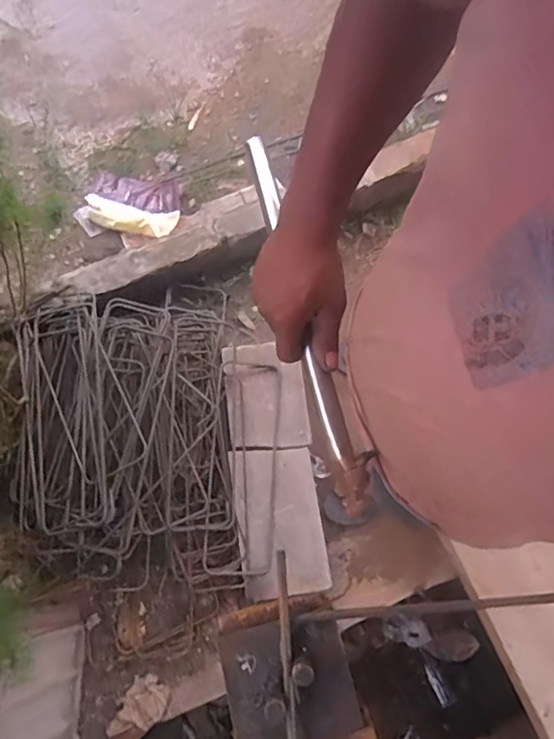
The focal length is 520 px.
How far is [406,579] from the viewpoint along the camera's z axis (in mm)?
1273

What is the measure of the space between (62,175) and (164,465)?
907mm

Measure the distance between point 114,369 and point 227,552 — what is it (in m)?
0.494

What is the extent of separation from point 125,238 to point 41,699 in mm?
1067

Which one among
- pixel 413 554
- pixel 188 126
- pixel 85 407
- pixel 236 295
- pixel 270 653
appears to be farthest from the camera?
pixel 188 126

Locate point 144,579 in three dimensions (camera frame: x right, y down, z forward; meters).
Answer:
(-0.308, 0.486, 1.205)

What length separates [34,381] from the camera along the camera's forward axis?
1180 mm

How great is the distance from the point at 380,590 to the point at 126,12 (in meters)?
1.608

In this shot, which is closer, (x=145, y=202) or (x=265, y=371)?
(x=265, y=371)

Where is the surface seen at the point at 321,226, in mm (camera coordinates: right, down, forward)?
(38, -122, 442)

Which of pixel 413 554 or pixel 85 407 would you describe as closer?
pixel 85 407

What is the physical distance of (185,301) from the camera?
4.472 feet

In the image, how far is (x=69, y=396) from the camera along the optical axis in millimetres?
1168

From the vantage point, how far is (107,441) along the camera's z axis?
1156 millimetres

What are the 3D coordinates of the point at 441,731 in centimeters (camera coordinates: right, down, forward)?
(51.6, 113.6, 163.1)

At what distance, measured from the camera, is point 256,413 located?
127.0 centimetres

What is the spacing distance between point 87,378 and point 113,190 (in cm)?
59.0

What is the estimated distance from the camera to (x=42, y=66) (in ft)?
4.737

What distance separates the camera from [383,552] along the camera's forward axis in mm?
1292

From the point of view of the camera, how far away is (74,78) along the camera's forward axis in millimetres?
1423

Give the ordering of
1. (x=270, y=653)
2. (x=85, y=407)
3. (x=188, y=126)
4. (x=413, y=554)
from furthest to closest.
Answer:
(x=188, y=126)
(x=413, y=554)
(x=85, y=407)
(x=270, y=653)

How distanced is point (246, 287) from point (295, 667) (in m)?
1.134

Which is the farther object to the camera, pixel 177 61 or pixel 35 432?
pixel 177 61
